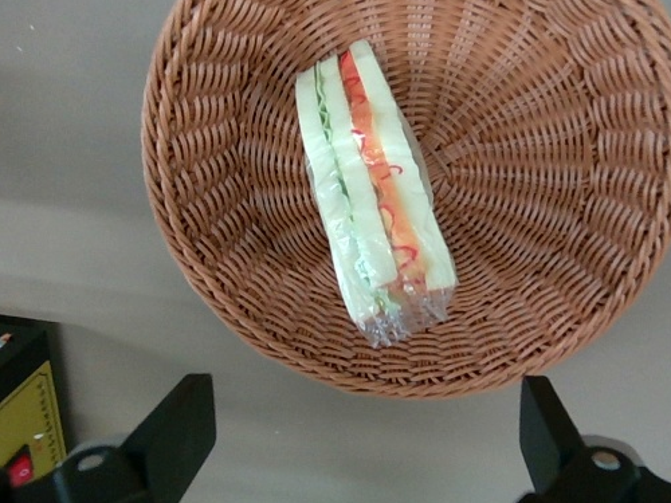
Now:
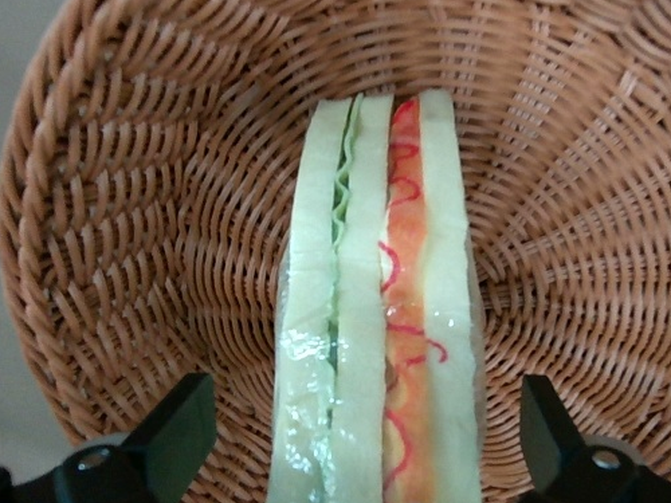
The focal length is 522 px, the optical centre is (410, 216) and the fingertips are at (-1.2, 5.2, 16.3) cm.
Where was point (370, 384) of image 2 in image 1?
[367, 195]
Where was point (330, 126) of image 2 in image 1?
[306, 85]
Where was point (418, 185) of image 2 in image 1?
[363, 95]
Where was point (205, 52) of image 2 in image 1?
[225, 74]
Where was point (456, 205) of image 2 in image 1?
[386, 95]
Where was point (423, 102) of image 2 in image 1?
[352, 50]
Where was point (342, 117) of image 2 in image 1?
[311, 77]
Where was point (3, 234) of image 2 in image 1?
[149, 172]
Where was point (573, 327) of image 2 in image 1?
[507, 189]
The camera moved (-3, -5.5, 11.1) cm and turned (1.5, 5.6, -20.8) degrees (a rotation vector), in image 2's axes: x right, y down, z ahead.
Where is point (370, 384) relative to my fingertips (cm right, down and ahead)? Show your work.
Same point in image 1: (367, 195)
Lens distortion: small
Without the rotation = (367, 195) rotated by (-1.5, -5.6, 20.8) degrees = (324, 185)
Shift in y = 185 - 384 = -199 px
Pixels from centre = 185 - 216 = -31 px
Depth = (focal length × move down - pixels from centre × move ahead) / shift = (522 × (-5.5) - (-31) × 11.1) / (-199) = (-2871 - (-344.1)) / (-199) = -2526.9 / (-199) = 12.7 cm
Right of the camera = (x - centre x) × depth / focal length = (370 - 410) × 12.7 / 522 = -1.0 cm
Down from the camera = (y - centre y) × depth / focal length = (384 - 216) × 12.7 / 522 = 4.1 cm
Offset = (right, down, depth) - fingertips = (-1.0, 4.1, 12.7) - (-1.2, 5.2, 16.3) = (0.2, -1.1, -3.6) cm
Between the fingers? maybe
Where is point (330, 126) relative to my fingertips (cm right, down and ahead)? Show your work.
Same point in image 1: (306, 85)
Lens distortion: small
Without the rotation = (306, 85) rotated by (-1.5, -5.6, 20.8) degrees = (306, 59)
Shift in y = 59 - 126 = -67 px
Pixels from centre = 59 - 216 = -157 px
Depth = (focal length × move down - pixels from centre × move ahead) / shift = (522 × (-5.5) - (-157) × 11.1) / (-67) = (-2871 - (-1742.7)) / (-67) = -1128.3 / (-67) = 16.8 cm
Right of the camera = (x - centre x) × depth / focal length = (330 - 410) × 16.8 / 522 = -2.6 cm
Down from the camera = (y - centre y) × depth / focal length = (126 - 216) × 16.8 / 522 = -2.9 cm
Offset = (right, down, depth) - fingertips = (-2.6, -2.9, 16.8) - (-1.2, 5.2, 16.3) = (-1.4, -8.1, 0.5) cm
Between the fingers? no
